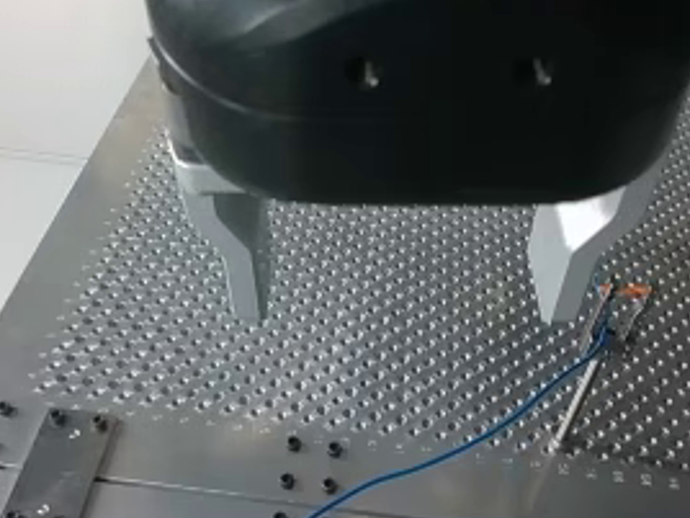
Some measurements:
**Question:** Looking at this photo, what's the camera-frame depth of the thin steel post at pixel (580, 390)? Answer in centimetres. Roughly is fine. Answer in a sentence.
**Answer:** The depth of the thin steel post at pixel (580, 390) is 54 centimetres.

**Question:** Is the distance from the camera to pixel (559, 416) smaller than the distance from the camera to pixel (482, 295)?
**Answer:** yes

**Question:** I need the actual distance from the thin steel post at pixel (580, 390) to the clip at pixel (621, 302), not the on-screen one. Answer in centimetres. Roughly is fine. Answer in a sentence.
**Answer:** The clip at pixel (621, 302) lies at a distance from the thin steel post at pixel (580, 390) of about 8 centimetres.

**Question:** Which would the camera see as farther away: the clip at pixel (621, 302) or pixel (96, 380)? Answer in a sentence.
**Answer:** In this photo, of the clip at pixel (621, 302) and pixel (96, 380), the more distant one is pixel (96, 380).

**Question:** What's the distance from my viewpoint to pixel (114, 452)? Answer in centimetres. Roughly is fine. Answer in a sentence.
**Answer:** Looking through the camera, pixel (114, 452) is about 55 centimetres away.

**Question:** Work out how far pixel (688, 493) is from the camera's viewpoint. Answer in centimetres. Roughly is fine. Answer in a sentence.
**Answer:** The z-distance from the camera to pixel (688, 493) is 56 centimetres.

